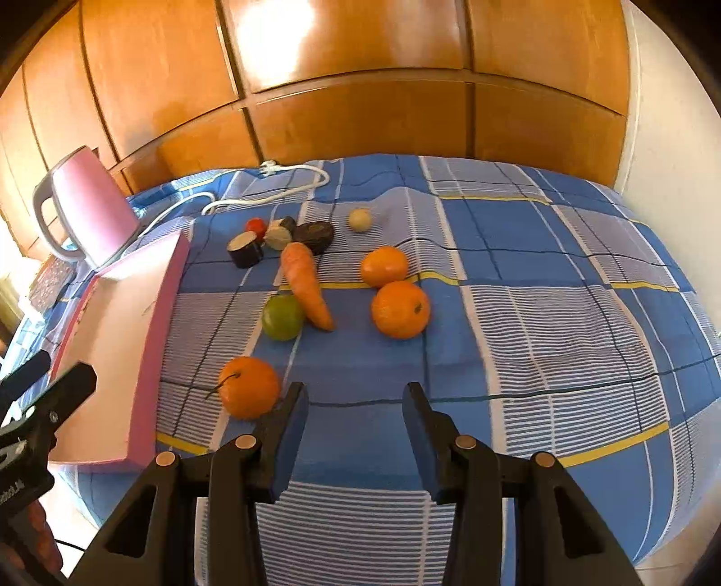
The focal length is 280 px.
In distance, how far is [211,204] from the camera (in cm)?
33.2

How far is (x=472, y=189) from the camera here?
1.044 feet

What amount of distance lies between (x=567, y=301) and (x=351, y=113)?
16.58 inches

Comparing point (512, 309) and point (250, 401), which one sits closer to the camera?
point (250, 401)

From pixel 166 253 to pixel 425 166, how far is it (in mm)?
395

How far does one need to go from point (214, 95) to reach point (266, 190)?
0.245 meters

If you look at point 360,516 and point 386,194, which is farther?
point 386,194

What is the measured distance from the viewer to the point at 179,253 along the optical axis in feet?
0.916

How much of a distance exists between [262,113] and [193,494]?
0.529 m

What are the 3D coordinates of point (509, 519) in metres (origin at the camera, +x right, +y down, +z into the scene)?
(0.082, 0.108, 0.099)

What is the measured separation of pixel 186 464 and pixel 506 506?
0.498ft

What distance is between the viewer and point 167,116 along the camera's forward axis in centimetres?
35.0

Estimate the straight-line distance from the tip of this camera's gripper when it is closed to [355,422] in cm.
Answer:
3.4

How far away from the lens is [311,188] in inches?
13.81

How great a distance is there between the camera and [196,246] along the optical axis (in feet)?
1.052

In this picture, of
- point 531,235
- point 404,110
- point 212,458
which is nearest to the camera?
point 212,458

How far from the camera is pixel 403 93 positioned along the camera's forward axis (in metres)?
0.340

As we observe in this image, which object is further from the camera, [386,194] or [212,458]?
[386,194]

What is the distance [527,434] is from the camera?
0.124 m

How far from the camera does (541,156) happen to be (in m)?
0.373

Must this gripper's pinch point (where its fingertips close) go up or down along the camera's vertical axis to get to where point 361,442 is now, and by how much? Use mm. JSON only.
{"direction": "down", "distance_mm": 34}

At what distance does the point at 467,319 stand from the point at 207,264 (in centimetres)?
28.0

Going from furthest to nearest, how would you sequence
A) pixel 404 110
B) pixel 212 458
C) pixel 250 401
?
pixel 404 110
pixel 250 401
pixel 212 458

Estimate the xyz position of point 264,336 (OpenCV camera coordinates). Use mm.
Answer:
(-70, 16, 208)

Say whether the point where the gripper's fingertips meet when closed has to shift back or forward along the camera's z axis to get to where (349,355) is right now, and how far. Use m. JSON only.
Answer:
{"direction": "forward", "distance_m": 0.057}

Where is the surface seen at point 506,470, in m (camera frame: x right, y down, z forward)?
(0.047, 0.048, 0.067)

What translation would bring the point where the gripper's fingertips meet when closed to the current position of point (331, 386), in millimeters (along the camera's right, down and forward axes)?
(-15, 9, 42)
